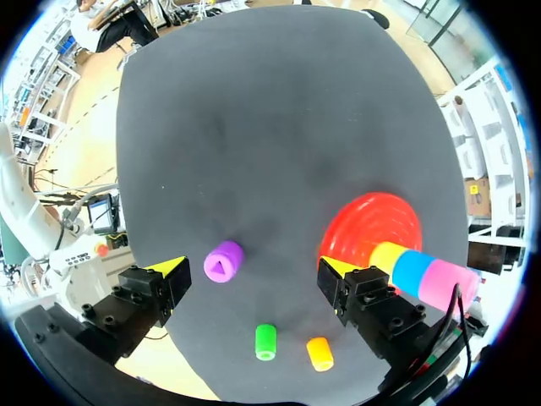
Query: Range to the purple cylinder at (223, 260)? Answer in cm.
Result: 15.6 centimeters
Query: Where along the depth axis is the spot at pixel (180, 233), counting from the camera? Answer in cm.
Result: 21.4 centimeters
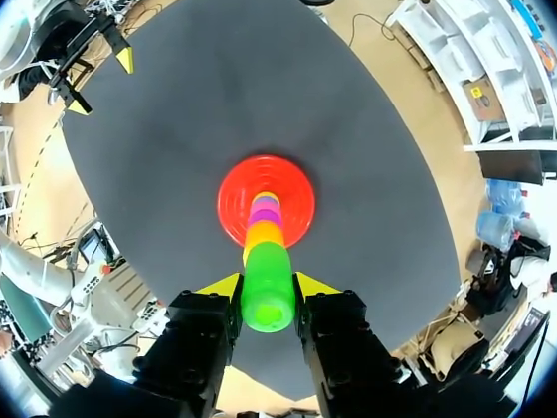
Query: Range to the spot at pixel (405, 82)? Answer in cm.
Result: 102.4 centimeters
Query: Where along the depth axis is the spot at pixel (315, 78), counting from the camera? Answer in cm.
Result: 33.9 centimeters
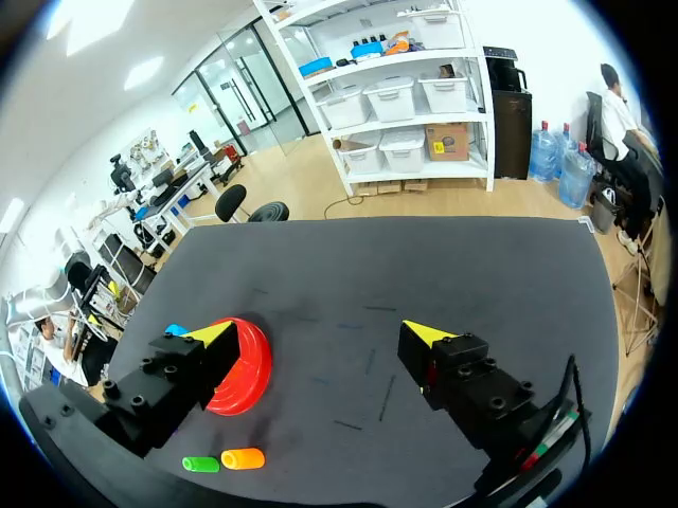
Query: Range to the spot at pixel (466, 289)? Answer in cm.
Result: 25.2 centimeters
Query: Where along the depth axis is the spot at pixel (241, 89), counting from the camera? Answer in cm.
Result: 309.8 centimeters
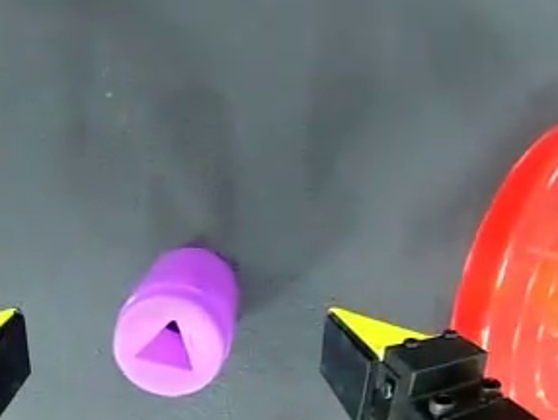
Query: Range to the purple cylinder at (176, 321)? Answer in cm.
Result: 9.8 centimeters
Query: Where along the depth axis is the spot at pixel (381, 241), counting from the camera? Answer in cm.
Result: 15.5 centimeters
